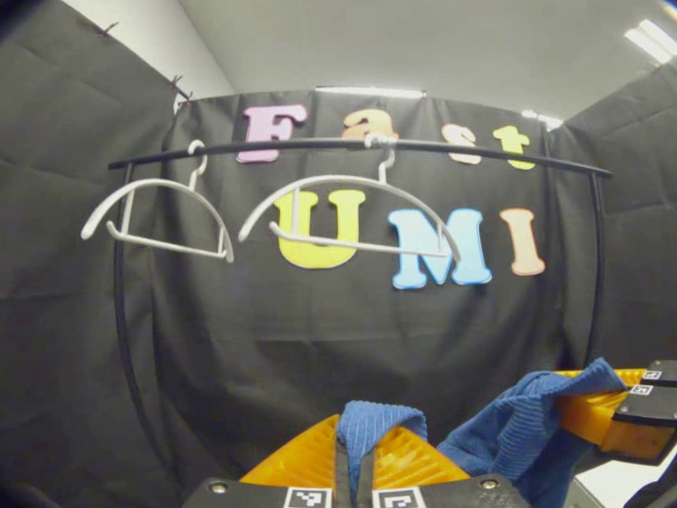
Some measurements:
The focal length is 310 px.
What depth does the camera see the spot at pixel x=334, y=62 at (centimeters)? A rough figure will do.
231
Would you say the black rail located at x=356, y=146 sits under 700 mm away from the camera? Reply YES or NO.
YES
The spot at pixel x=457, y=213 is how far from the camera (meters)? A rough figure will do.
0.99
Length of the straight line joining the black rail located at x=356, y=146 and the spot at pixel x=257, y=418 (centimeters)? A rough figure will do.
98
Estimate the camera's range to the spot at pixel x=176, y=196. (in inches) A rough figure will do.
42
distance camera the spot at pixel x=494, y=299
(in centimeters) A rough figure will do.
89
